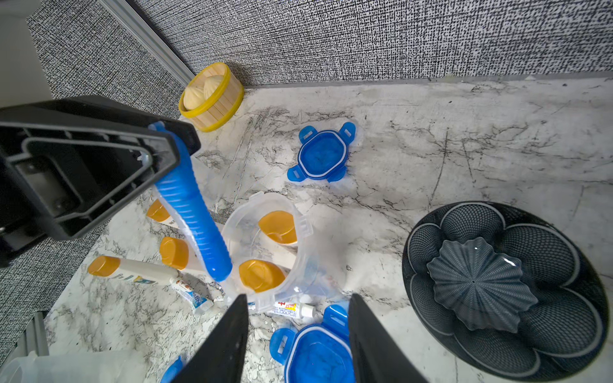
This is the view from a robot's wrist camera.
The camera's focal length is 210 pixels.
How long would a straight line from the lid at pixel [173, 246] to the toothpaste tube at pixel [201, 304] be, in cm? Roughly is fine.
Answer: Roughly 13 cm
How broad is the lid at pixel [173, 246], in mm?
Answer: Roughly 34 mm
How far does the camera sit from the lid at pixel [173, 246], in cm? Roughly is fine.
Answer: Roughly 24 cm
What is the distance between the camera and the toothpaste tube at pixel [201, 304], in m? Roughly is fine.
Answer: Roughly 0.32 m
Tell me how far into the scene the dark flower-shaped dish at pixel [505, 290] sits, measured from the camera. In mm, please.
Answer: Roughly 184 mm
